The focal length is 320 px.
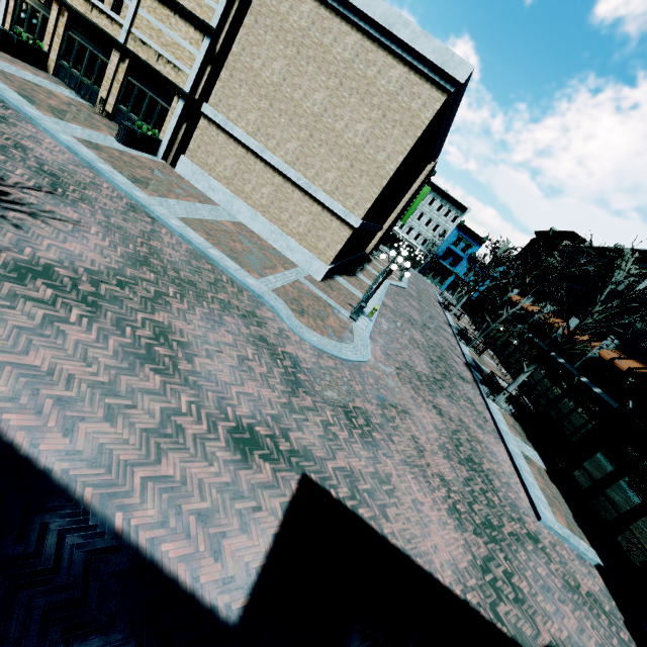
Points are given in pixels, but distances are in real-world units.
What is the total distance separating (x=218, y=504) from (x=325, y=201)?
13463 millimetres

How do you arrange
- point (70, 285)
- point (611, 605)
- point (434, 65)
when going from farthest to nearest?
point (434, 65) > point (611, 605) > point (70, 285)

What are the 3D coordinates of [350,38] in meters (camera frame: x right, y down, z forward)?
(1.10, -11.70, 13.30)

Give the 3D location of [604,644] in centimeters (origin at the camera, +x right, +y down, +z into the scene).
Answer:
(628, 719, 724)

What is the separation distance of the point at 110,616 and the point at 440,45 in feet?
57.9

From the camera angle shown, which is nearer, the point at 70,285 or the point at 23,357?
the point at 23,357

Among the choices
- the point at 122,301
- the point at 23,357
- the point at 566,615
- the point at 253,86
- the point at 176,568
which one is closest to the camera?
the point at 176,568

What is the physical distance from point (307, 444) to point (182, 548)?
10.1ft

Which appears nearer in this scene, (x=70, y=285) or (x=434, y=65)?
(x=70, y=285)

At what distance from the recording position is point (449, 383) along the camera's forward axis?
16062 millimetres

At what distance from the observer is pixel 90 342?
5480mm

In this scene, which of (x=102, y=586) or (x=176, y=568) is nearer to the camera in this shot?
(x=102, y=586)

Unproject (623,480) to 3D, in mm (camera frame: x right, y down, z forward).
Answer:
(10561, 5539, 11398)

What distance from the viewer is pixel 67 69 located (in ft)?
55.0

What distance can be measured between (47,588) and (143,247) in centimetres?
787

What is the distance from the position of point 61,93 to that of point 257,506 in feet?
68.0

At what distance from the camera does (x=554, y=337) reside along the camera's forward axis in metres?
26.1

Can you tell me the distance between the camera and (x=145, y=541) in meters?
3.76

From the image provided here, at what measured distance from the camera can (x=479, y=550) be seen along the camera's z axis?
23.8ft

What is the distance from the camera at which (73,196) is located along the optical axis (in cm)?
888

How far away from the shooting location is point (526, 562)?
7941 millimetres

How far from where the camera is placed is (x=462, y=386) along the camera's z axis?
17047 mm

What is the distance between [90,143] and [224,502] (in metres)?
14.5
